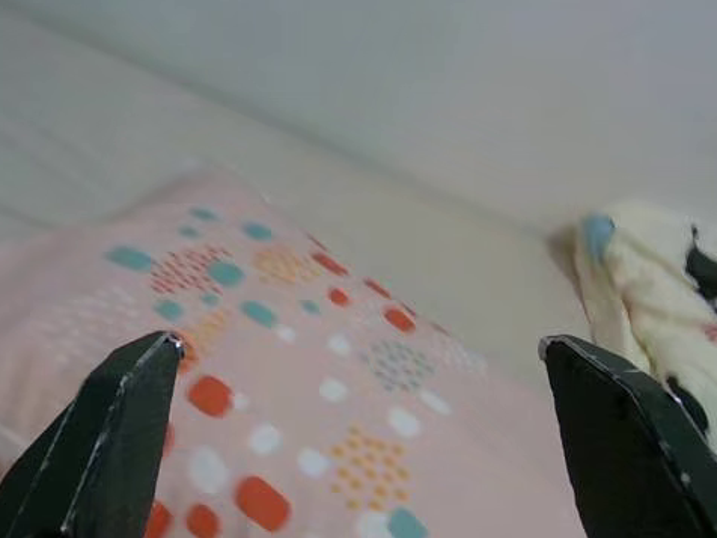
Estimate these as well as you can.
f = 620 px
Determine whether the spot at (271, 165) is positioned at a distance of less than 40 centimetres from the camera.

No.

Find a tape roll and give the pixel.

Not in this picture.

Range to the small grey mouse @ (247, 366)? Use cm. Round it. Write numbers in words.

Not in the image.

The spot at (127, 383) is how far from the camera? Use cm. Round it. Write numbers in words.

Eight centimetres.

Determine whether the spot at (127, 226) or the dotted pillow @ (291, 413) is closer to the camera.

The dotted pillow @ (291, 413).

